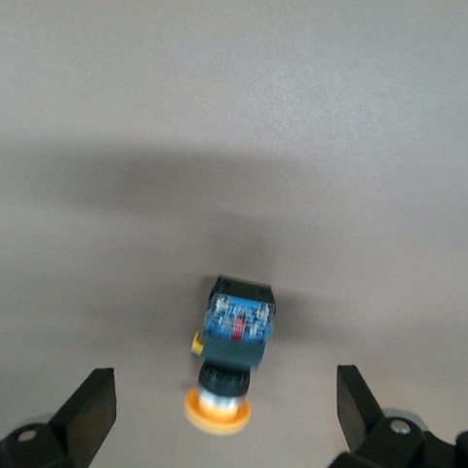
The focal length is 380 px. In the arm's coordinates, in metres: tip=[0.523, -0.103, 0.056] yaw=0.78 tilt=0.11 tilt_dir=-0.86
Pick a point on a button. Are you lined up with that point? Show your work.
Button: pixel (229, 359)
Spot straight below the gripper: (229, 344)
Error right in the image ≈ 0.000 m
Error up in the image ≈ -0.008 m
Image right, in the arm's axes = (cos(yaw), sin(yaw)) = (cos(0.78), sin(0.78)) = (0.711, 0.703)
Image up, in the arm's axes = (-sin(yaw), cos(yaw)) = (-0.703, 0.711)
Move = error right × image right + error up × image up = 0.000 × (0.711, 0.703) + (-0.008) × (-0.703, 0.711) = (0.006, -0.006) m
Goal = tip + move = (0.523, -0.103) + (0.006, -0.006) = (0.529, -0.109) m
Distance to move = √(0.006² + (-0.006)²) = 0.008 m
Lined up (within 0.02 m)? 0.008 < 0.02, so yes
